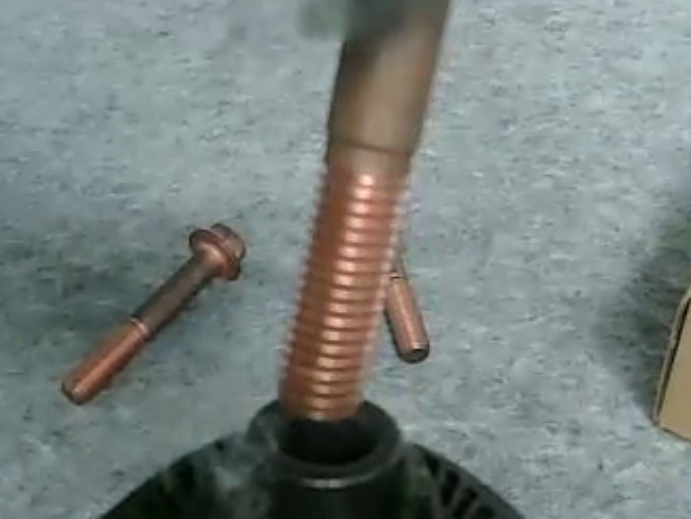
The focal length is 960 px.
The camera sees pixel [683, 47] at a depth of 41.8 centimeters.
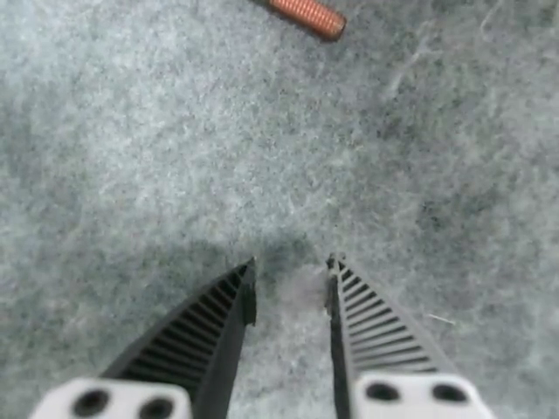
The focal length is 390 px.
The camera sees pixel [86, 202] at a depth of 15.1 centimeters.
